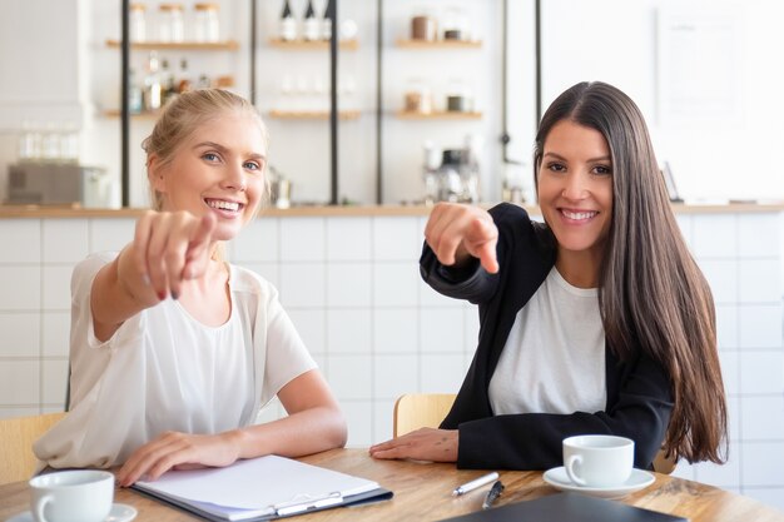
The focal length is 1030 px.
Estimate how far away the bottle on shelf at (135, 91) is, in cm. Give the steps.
Opposite edges: (134, 68), (134, 114)
True size ~ 25.0 cm
Size in the image = 114 - 68 = 46 px
Distance from the camera = focal length * true size / size in the image = 1030 * 25.0 / 46 = 559.8 cm
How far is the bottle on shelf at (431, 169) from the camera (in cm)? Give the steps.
Opposite edges: (431, 142), (430, 204)
True size ~ 31.8 cm
Size in the image = sqrt((431 - 430)**2 + (204 - 142)**2) = 62 px
Distance from the camera = focal length * true size / size in the image = 1030 * 31.8 / 62 = 528.3 cm
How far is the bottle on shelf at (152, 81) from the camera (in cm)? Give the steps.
Opposite edges: (152, 52), (152, 111)
True size ~ 31.6 cm
Size in the image = 111 - 52 = 59 px
Distance from the camera = focal length * true size / size in the image = 1030 * 31.6 / 59 = 551.7 cm
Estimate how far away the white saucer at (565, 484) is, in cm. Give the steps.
Opposite edges: (542, 477), (655, 480)
True size ~ 12.5 cm
Size in the image = sqrt((655 - 542)**2 + (480 - 477)**2) = 113 px
Distance from the camera = focal length * true size / size in the image = 1030 * 12.5 / 113 = 113.9 cm
